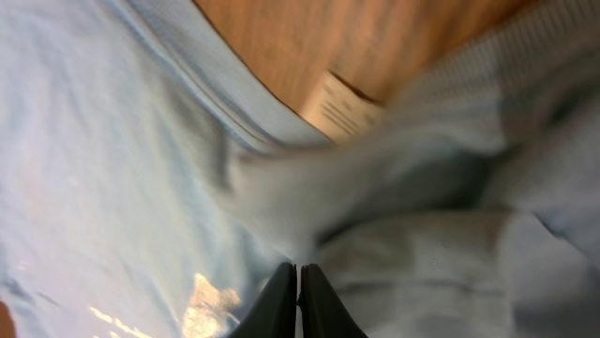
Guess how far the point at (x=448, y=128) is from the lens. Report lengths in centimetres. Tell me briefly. Approximately 8.8 cm.
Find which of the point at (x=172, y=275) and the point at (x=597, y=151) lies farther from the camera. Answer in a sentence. It would be the point at (x=172, y=275).
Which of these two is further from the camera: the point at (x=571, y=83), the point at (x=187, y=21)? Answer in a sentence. That's the point at (x=187, y=21).
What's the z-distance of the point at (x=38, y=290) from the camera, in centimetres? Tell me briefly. Somewhere near 25.1 cm.
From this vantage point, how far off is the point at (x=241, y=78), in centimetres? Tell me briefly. 11.5 cm, roughly.
